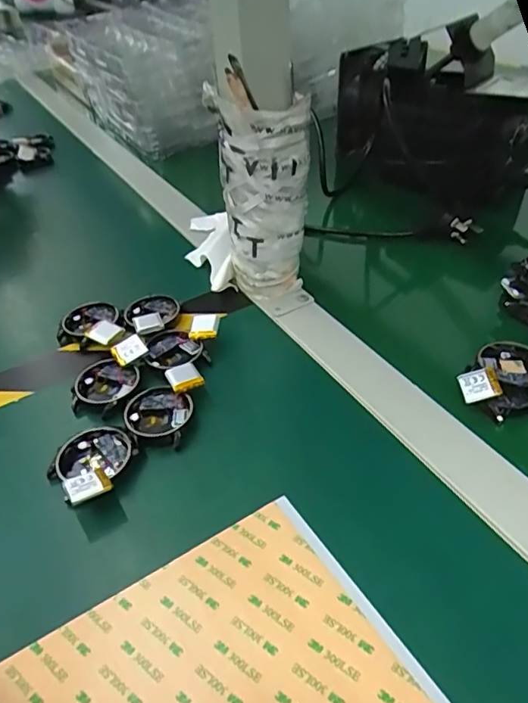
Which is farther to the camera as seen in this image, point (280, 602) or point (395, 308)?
point (395, 308)

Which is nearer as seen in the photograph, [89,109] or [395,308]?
[395,308]

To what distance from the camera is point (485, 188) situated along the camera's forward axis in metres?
0.578

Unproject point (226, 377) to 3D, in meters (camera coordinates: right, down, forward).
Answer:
(-0.028, 0.020, 0.409)

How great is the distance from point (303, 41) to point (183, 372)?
2.169ft

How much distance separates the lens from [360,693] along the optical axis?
229 mm

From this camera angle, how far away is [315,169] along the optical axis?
0.553 meters

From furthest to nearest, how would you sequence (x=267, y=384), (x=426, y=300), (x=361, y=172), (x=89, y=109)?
1. (x=89, y=109)
2. (x=426, y=300)
3. (x=361, y=172)
4. (x=267, y=384)

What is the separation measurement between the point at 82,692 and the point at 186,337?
238 millimetres

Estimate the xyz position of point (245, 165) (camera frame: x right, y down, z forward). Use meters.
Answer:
(-0.013, -0.132, 0.381)

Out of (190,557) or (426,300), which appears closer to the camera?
(190,557)

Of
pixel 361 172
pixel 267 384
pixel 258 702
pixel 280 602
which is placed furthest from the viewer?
pixel 361 172

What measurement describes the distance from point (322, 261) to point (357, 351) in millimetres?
283

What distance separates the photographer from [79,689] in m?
0.236

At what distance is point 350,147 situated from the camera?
691mm

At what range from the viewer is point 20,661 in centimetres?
24.8

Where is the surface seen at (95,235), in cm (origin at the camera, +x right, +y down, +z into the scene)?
(-25.3, -17.4, 81.0)

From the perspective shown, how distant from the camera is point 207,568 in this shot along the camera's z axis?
275mm

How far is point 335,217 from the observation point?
761 millimetres

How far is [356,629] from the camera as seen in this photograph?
24.8cm

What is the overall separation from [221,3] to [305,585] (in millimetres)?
342

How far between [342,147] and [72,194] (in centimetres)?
39.4

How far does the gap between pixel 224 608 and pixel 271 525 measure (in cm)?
5.1
